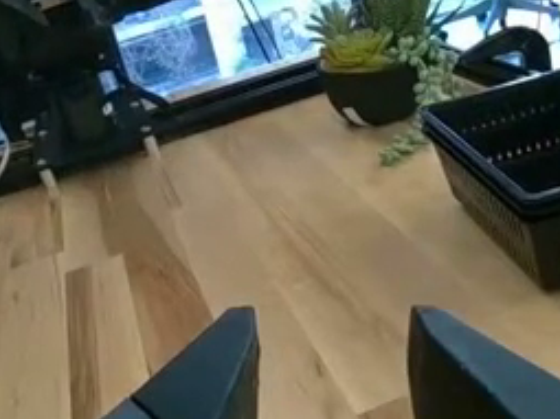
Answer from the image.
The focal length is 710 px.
Prompt: Checking: how far is the spot at (464, 321) from my camera right now?
Options: 37.7 cm | 19.0 cm
Response: 37.7 cm

Prompt: i need the depth for the spot at (350, 202)
Options: 26.5 cm | 52.5 cm
Response: 52.5 cm

Prompt: Depth estimate for the spot at (321, 286), please.
Options: 63.6 cm | 43.6 cm | 29.9 cm
Response: 43.6 cm

